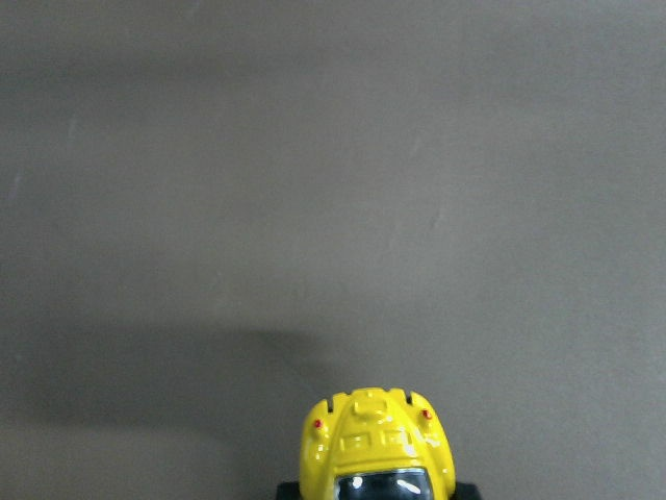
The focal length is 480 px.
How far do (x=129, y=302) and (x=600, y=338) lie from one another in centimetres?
19.8

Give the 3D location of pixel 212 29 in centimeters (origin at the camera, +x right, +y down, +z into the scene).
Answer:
(-5.2, -9.3, 20.4)

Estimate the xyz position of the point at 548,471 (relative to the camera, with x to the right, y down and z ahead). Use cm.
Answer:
(9.0, 9.3, 20.0)

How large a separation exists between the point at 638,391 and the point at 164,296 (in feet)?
0.664

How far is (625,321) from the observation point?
0.661 ft

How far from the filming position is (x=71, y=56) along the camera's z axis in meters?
0.204

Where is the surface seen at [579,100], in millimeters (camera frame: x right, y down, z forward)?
(104, -63, 204)

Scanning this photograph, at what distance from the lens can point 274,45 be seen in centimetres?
20.4

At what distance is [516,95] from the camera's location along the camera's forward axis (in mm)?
204

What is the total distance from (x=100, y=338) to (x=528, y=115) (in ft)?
0.667

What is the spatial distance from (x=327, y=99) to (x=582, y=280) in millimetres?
132

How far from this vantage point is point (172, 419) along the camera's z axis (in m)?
0.201

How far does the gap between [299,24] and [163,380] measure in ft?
0.527

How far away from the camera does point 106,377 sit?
0.201 meters

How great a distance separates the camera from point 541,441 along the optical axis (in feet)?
0.658

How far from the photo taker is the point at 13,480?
0.201 meters

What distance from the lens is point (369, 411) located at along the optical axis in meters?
0.135

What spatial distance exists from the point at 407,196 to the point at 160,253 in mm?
107
